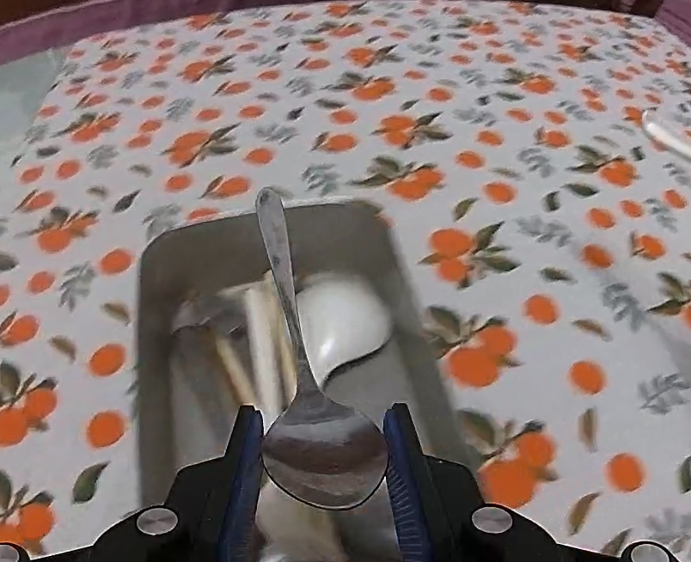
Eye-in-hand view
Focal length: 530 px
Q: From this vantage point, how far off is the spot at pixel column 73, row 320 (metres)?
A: around 0.283 m
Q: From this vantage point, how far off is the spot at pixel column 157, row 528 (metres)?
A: around 0.073 m
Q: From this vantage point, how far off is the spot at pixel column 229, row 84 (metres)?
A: around 0.460 m
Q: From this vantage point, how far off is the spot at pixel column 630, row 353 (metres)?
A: around 0.271 m
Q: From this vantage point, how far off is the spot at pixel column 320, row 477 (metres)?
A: around 0.123 m
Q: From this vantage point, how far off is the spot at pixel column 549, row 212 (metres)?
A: around 0.347 m
